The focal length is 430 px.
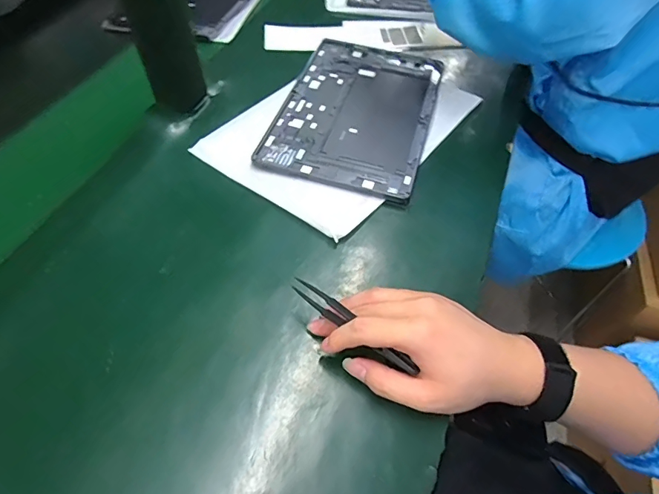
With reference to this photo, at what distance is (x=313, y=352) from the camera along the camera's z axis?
0.336 m

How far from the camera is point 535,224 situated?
2.082 feet

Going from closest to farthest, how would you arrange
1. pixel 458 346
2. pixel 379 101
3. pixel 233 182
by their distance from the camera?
pixel 458 346 → pixel 233 182 → pixel 379 101

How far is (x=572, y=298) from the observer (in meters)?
1.139

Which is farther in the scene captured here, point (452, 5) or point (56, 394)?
point (452, 5)

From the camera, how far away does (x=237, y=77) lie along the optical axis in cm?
53.4

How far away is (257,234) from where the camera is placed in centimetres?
40.2

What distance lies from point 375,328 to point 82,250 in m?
0.268

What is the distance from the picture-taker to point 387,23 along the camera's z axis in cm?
62.5

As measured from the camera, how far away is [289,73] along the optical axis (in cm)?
54.5

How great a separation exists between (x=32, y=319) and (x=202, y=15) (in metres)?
0.508

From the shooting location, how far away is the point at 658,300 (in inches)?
32.42

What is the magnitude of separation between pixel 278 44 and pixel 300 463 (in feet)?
1.702

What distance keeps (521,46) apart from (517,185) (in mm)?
235

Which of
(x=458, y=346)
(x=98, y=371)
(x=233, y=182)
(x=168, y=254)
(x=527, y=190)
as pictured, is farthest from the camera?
(x=527, y=190)

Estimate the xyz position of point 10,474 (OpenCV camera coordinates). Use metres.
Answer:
(-0.209, 0.149, 0.281)

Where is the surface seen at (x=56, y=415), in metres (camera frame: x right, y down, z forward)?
(-0.193, 0.119, 0.302)

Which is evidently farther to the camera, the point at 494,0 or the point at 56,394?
the point at 494,0

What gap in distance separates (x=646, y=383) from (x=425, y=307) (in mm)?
173

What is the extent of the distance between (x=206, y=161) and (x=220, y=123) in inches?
2.33

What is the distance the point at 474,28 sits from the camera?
43.5 cm

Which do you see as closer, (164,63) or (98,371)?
(98,371)

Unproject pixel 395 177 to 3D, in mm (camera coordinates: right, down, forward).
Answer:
(68, -71, 441)
